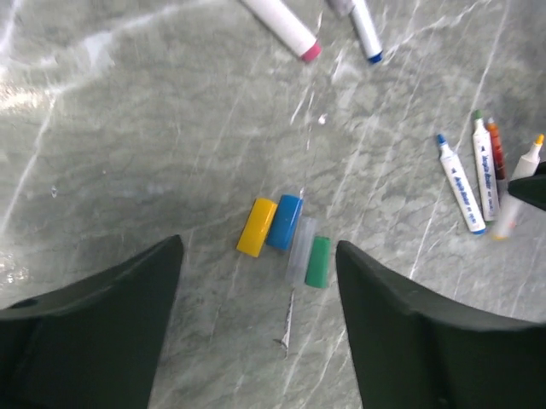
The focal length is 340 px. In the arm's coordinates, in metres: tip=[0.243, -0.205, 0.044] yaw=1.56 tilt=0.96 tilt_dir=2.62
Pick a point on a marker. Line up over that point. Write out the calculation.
Marker: pixel (450, 161)
Where the gripper would land: (226, 235)
Offset right in the picture ≈ 0.189 m
Offset up in the picture ≈ 0.045 m
Picture right, in the arm's axes = (cos(yaw), sin(yaw)) = (cos(1.56), sin(1.56)) = (0.011, 1.000)
Picture up, in the arm's axes = (-sin(yaw), cos(yaw)) = (-1.000, 0.011)
Move = offset right × picture right + offset up × picture up = 0.189 × (0.011, 1.000) + 0.045 × (-1.000, 0.011) = (-0.043, 0.189) m
New position = tip + move = (0.243, -0.205) + (-0.043, 0.189) = (0.200, -0.016) m
Distance to move = √((-0.043)² + 0.189²) = 0.194 m
Lined up already (within 0.02 m)? 0.194 ≥ 0.02, so no
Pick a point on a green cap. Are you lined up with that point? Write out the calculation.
Green cap: pixel (319, 260)
Where the gripper would land: (226, 235)
Offset right in the picture ≈ 0.058 m
Offset up in the picture ≈ -0.019 m
Picture right, in the arm's axes = (cos(yaw), sin(yaw)) = (cos(1.56), sin(1.56)) = (0.011, 1.000)
Picture up, in the arm's axes = (-sin(yaw), cos(yaw)) = (-1.000, 0.011)
Move = offset right × picture right + offset up × picture up = 0.058 × (0.011, 1.000) + (-0.019) × (-1.000, 0.011) = (0.020, 0.058) m
New position = tip + move = (0.243, -0.205) + (0.020, 0.058) = (0.263, -0.147) m
Distance to move = √(0.020² + 0.058²) = 0.061 m
Lined up (within 0.02 m)? 0.061 ≥ 0.02, so no
